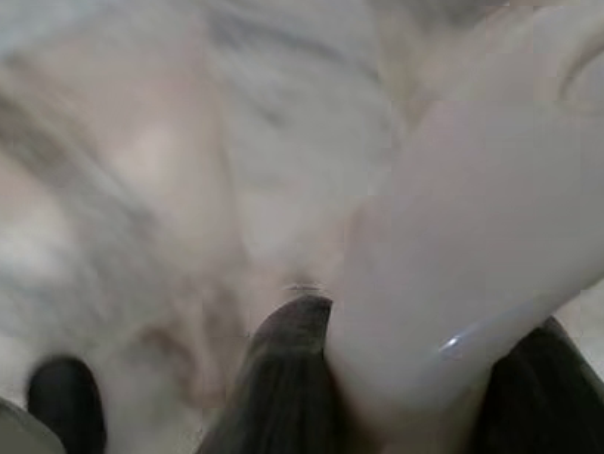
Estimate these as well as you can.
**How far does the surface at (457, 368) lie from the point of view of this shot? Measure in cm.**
6.3 centimeters

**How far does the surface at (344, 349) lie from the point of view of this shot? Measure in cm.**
6.8 centimeters

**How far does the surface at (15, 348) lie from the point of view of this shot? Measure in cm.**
61.5 centimeters

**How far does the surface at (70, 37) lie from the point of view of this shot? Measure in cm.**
65.0 centimeters

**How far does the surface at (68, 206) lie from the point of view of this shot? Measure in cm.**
63.7 centimeters

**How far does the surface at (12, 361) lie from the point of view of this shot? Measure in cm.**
61.3 centimeters

